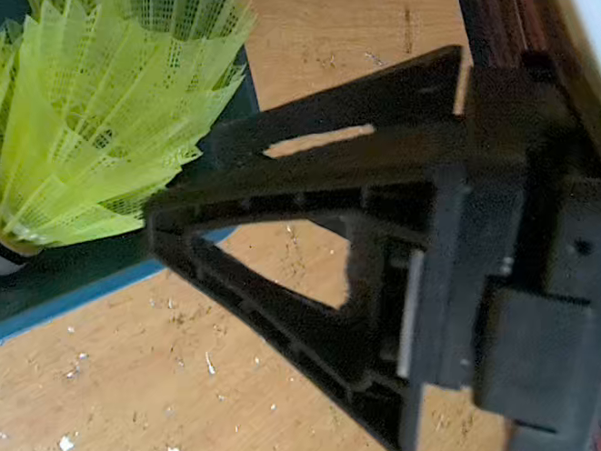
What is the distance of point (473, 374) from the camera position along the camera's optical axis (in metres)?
0.134

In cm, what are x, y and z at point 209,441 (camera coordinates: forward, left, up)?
(32.0, 4.9, -10.4)

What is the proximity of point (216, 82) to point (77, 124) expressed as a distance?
0.232 ft

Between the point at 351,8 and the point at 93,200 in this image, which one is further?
the point at 351,8

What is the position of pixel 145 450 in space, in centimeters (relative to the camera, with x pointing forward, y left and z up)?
(28.7, 7.5, -9.9)

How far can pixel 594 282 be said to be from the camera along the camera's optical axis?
128mm

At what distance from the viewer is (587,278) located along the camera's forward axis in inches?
5.02

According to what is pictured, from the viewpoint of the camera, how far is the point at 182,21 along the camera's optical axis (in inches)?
9.40

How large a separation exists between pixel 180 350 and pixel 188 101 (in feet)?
0.461

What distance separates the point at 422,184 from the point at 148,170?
0.298 ft

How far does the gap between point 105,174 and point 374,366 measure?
0.314 ft

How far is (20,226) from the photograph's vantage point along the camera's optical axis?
0.646 ft

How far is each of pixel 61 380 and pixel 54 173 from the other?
0.360ft

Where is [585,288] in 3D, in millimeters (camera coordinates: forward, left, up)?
(128, -51, -10)

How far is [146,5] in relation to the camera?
238 millimetres

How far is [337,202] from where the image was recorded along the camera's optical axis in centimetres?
14.3

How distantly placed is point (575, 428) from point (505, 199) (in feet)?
0.139

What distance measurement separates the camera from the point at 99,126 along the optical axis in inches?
7.28

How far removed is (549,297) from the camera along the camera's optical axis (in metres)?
0.128
